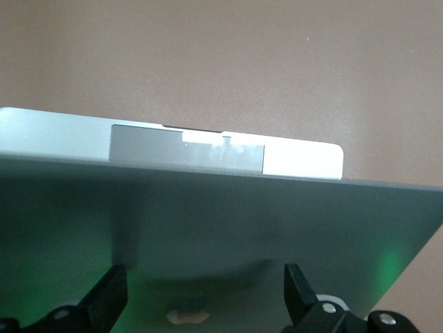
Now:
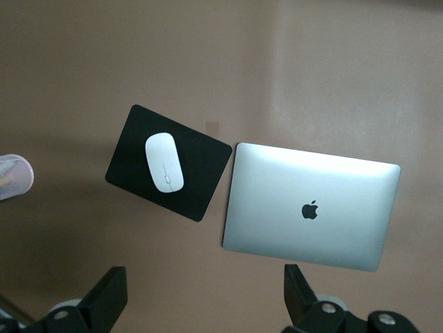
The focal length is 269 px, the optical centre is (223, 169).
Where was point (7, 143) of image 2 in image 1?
out of view
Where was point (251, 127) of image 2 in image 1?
[39, 78]
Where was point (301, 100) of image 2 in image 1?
[149, 27]
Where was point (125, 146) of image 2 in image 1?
out of view
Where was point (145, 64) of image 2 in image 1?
out of view
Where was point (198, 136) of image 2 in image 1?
out of view
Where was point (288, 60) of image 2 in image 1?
out of view
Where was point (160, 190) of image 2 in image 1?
out of view
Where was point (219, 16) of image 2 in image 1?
out of view
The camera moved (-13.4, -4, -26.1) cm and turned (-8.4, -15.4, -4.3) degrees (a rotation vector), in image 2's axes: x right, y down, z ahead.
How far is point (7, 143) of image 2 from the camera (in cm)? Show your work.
Match in image 1: out of view, so can't triangulate
Estimated depth ≈ 52.5 cm
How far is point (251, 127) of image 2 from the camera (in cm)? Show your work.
Match in image 1: (39, 78)
Lens distortion: small
With the camera's turn undone = (39, 78) rotated by (8.4, 15.4, 4.3) degrees = (131, 36)
Parallax in x = 131 − 251 = -120 px
Pixels from centre = 131 − 223 = -92 px
Depth = (focal length × move right − pixels from centre × move ahead) / parallax = (269 × (-13.4) − (-92) × (-26.1)) / (-120) = (-3604.6 − 2401.2) / (-120) = -6005.8 / (-120) = 50.0 cm
